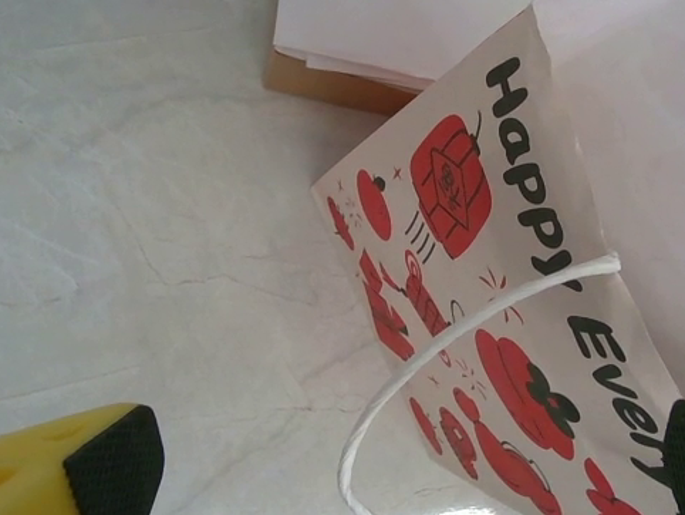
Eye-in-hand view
wrist-cam end effector alignment to the bag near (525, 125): right by 1.3 inches, up by 1.1 inches
forward end effector travel left to the bag: 3.3 inches
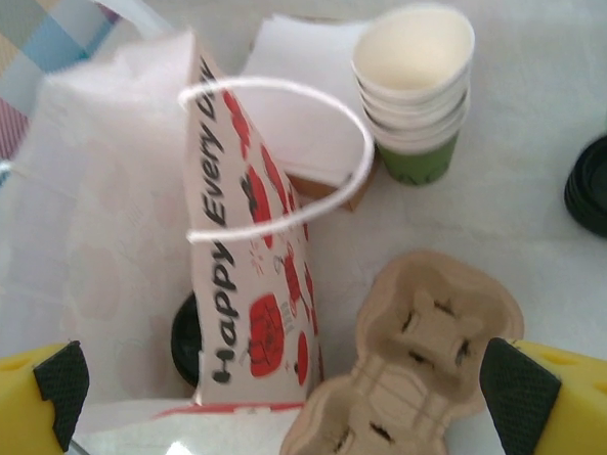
forward end effector travel left to the brown pulp cup carrier near (432, 312): 7.6 inches
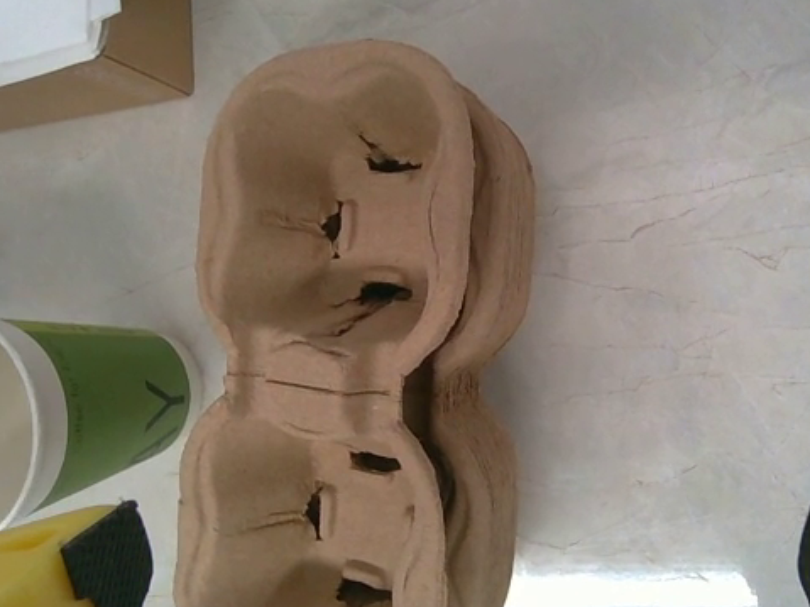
forward end effector travel left to the paper cup near (43, 410): 4.6 inches
